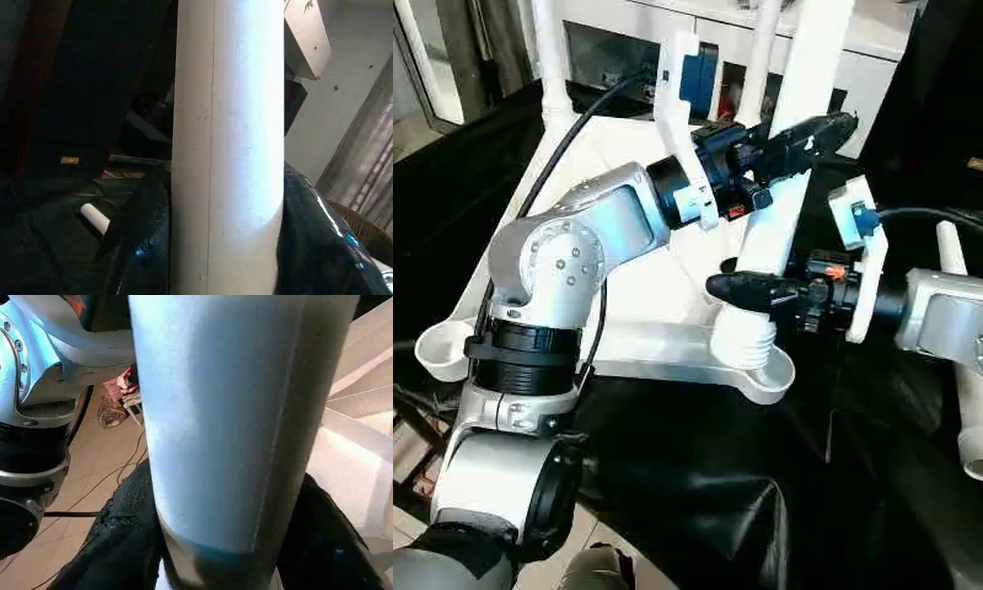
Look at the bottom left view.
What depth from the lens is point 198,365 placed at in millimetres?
43

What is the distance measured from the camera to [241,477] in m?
0.053

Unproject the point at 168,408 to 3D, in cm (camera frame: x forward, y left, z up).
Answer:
(5.0, 0.6, 0.7)

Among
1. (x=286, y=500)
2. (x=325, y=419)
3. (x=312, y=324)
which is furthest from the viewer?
(x=325, y=419)

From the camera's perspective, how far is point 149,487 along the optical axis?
7.6 cm

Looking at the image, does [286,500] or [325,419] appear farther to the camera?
[325,419]

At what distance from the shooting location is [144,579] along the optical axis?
61mm

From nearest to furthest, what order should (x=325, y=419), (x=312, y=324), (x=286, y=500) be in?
(x=312, y=324) → (x=286, y=500) → (x=325, y=419)

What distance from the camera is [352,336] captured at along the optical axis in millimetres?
383

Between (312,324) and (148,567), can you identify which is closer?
(312,324)

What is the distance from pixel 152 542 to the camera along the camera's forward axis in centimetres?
6.6

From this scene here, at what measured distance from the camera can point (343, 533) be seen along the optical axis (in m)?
0.062

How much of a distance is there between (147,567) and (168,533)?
1.0 centimetres

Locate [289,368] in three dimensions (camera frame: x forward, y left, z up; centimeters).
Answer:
(4.3, -1.6, 1.3)

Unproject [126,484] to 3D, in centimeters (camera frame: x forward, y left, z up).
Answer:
(7.8, 2.3, -1.3)

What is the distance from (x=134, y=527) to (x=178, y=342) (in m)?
0.048

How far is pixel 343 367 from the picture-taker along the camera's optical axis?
0.349m

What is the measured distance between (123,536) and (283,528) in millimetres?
43

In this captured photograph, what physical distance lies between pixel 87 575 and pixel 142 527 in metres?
0.017

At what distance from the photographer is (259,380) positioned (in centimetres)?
4.3

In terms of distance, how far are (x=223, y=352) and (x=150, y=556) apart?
5.5 centimetres
